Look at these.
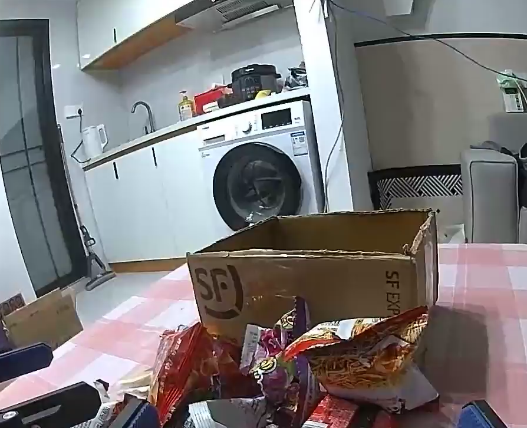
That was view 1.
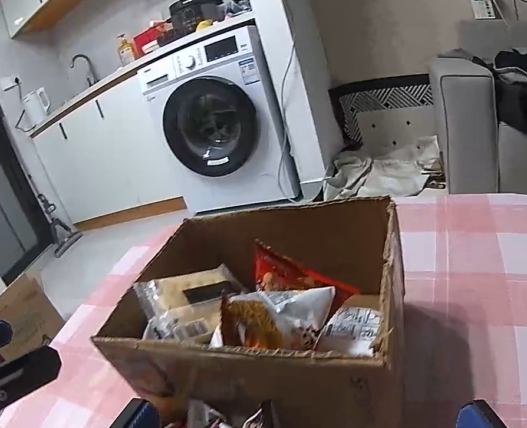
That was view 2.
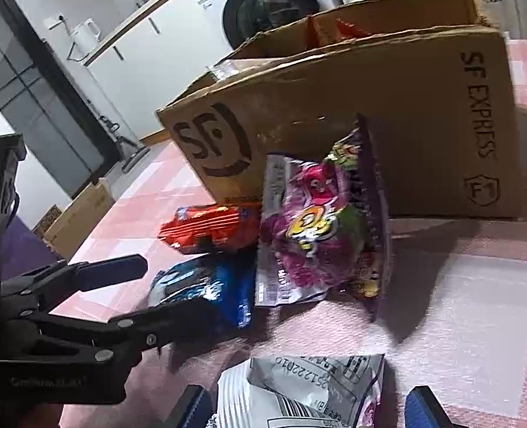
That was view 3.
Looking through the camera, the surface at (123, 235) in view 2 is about 2.56 meters away.
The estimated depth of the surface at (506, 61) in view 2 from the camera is 1.38 meters.
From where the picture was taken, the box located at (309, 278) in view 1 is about 0.29 meters away.
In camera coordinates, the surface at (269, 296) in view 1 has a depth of 0.31 meters.
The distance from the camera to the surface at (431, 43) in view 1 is 2.10 meters.
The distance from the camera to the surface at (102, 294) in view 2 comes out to 0.58 meters.
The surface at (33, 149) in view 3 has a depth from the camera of 2.49 meters.
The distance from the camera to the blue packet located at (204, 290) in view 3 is 0.19 meters.
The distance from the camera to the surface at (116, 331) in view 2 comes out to 0.27 meters.
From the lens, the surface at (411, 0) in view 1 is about 2.05 meters away.
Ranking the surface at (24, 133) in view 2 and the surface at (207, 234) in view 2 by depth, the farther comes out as the surface at (24, 133) in view 2.
